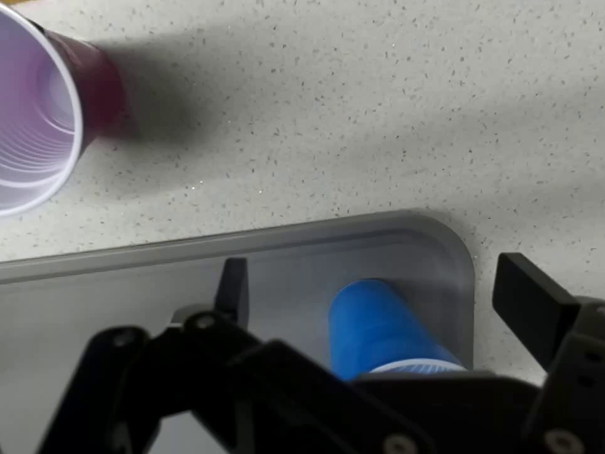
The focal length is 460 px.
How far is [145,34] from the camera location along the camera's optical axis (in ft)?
0.93

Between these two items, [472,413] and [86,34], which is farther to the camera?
[86,34]

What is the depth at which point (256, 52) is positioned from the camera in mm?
291

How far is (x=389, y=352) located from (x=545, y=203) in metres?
0.18

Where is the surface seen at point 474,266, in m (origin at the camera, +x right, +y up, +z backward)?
(0.130, -0.030, -0.354)

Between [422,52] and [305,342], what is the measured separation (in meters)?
0.23

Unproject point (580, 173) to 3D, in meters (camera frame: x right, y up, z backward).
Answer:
(0.197, 0.038, -0.334)

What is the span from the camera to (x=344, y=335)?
0.29 metres

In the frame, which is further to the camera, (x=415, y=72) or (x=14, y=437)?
(x=14, y=437)

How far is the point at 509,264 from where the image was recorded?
0.503 ft

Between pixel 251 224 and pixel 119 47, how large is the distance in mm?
144

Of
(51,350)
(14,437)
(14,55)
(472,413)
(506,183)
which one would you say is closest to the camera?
(472,413)

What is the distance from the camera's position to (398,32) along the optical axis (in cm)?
29.2

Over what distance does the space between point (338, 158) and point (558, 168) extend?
0.16 metres

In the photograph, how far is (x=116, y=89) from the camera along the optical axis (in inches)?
11.10

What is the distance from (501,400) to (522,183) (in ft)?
0.92

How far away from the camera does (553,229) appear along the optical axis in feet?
1.14

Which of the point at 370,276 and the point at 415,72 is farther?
the point at 370,276

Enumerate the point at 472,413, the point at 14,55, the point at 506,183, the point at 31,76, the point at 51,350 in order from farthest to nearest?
the point at 51,350 > the point at 506,183 > the point at 31,76 > the point at 14,55 > the point at 472,413

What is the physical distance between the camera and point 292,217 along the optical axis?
332mm

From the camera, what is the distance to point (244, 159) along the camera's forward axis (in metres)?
0.32

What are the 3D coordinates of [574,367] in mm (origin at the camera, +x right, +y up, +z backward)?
(50, -26, -87)

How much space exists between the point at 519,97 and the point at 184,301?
10.93 inches
